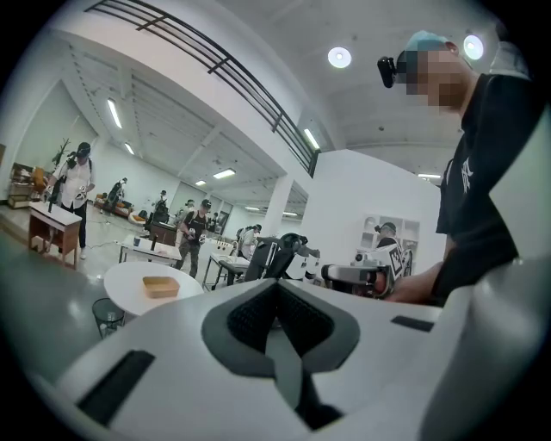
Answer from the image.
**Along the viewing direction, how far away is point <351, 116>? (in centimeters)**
roughly 352.7 cm

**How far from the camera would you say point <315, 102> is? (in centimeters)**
roughly 303.3 cm

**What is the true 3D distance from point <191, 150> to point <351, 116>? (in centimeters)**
roughly 532.3 cm

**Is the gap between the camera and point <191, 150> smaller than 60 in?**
no

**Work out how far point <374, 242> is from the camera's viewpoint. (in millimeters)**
roughly 1778 mm

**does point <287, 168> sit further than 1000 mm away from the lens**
yes

